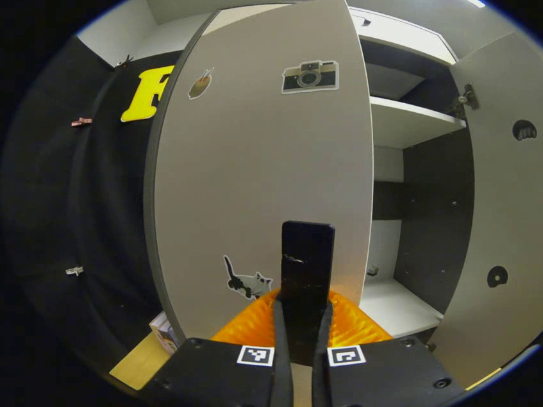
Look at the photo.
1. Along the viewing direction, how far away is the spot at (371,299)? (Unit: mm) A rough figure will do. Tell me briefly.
It's 404 mm away.
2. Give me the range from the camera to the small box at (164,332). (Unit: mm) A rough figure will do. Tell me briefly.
217 mm, roughly.
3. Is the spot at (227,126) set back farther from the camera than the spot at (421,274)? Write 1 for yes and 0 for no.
0
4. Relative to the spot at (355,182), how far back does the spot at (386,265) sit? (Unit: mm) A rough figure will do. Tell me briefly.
336 mm.
